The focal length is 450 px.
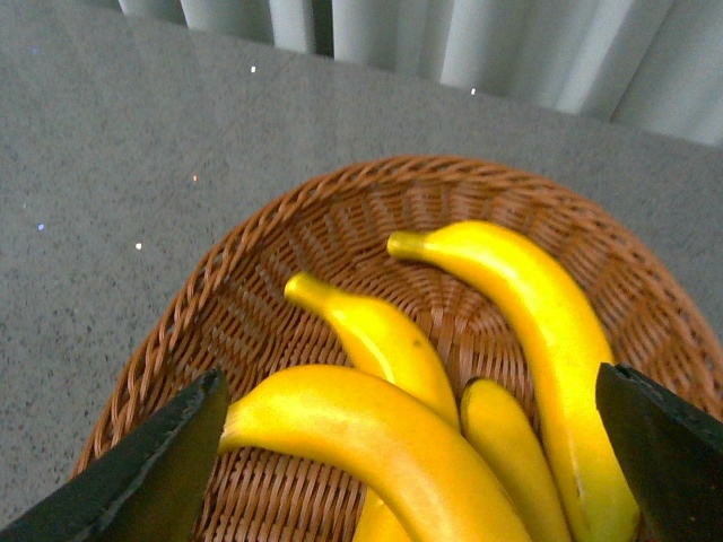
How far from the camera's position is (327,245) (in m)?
0.274

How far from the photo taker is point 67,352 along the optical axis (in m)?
0.266

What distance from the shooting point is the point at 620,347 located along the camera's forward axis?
0.239 metres

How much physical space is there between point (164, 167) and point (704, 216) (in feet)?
1.378

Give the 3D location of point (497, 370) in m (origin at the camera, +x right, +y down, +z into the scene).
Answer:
(0.075, 0.053, 0.251)

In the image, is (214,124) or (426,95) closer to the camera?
(214,124)

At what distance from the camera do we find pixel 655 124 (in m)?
0.427

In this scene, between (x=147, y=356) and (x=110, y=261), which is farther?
(x=110, y=261)

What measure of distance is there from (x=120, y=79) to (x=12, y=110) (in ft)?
0.307

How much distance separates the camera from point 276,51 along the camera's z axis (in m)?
0.466

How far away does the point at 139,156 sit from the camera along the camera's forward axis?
363 millimetres

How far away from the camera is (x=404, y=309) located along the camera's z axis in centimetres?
27.3

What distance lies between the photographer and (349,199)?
10.52 inches

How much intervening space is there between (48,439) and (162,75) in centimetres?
34.6

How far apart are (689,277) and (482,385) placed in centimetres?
18.9

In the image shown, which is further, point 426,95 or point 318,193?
point 426,95

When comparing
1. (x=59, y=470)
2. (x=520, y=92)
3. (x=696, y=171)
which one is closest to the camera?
(x=59, y=470)

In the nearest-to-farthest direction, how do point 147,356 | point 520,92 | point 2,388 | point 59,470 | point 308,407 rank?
point 308,407
point 147,356
point 59,470
point 2,388
point 520,92

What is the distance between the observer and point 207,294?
0.715 ft

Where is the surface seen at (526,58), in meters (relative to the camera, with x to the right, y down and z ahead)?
(0.160, -0.212, 0.433)

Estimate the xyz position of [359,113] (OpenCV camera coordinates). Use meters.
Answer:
(-0.002, -0.148, 0.406)

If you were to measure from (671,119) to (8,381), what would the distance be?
0.559m
